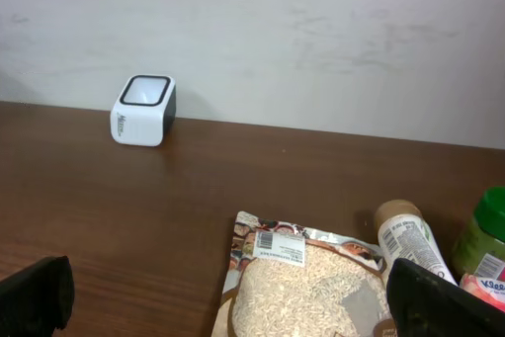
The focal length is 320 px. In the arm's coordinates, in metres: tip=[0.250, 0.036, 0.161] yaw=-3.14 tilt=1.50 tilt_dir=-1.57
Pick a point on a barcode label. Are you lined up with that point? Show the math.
Barcode label: at (492, 266)
Spot straight below the gripper: below the image
Offset right in the image ≈ 0.234 m
Offset up in the image ≈ 0.132 m
Image right, in the arm's axes = (cos(yaw), sin(yaw)) = (cos(-3.14), sin(-3.14)) = (-1.000, -0.002)
Image up, in the arm's axes = (-sin(yaw), cos(yaw)) = (0.002, -1.000)
Move = offset right × image right + offset up × image up = 0.234 × (-1.000, -0.002) + 0.132 × (0.002, -1.000) = (-0.234, -0.132) m
Target = tip + move = (0.250, 0.036) + (-0.234, -0.132) = (0.016, -0.096) m
Length of the move = √((-0.234)² + (-0.132)²) = 0.269 m
Lined up (within 0.02 m)? 0.269 ≥ 0.02, so no
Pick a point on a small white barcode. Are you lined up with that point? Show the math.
Small white barcode: at (266, 237)
Spot straight below the gripper: below the image
Offset right in the image ≈ 0.044 m
Offset up in the image ≈ 0.174 m
Image right, in the arm's axes = (cos(yaw), sin(yaw)) = (cos(-3.14), sin(-3.14)) = (-1.000, -0.002)
Image up, in the arm's axes = (-sin(yaw), cos(yaw)) = (0.002, -1.000)
Move = offset right × image right + offset up × image up = 0.044 × (-1.000, -0.002) + 0.174 × (0.002, -1.000) = (-0.044, -0.174) m
Target = tip + move = (0.250, 0.036) + (-0.044, -0.174) = (0.206, -0.138) m
Length of the move = √((-0.044)² + (-0.174)²) = 0.179 m
Lined up (within 0.02 m)? 0.179 ≥ 0.02, so no
